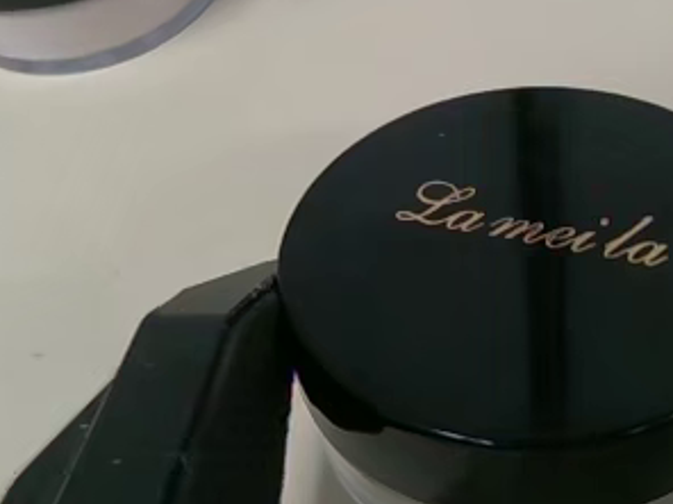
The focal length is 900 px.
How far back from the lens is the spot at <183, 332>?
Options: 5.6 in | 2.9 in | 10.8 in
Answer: 2.9 in
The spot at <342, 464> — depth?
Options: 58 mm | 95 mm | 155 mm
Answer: 95 mm
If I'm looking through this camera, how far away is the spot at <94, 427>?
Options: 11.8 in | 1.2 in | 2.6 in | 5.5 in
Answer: 2.6 in
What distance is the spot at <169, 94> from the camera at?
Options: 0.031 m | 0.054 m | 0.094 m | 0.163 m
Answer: 0.163 m
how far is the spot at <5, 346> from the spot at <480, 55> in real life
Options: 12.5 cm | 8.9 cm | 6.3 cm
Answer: 8.9 cm
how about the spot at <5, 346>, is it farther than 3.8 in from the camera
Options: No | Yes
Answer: Yes
